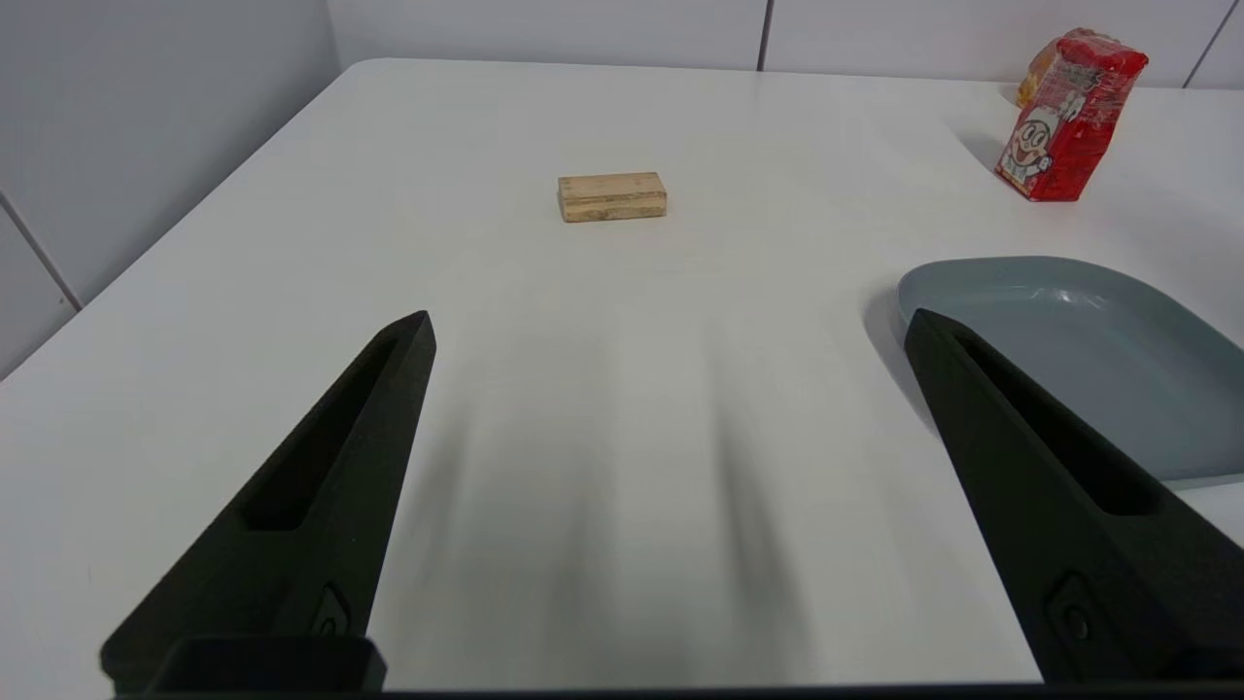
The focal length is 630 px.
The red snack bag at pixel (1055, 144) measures 5.0 cm across.
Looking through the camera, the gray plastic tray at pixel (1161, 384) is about 26.7 cm away.
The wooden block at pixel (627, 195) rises 1.6 cm from the tabletop.
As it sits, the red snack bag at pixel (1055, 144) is 8.6 cm tall.
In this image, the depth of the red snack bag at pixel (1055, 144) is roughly 38.3 cm.
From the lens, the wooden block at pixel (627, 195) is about 36.3 cm away.
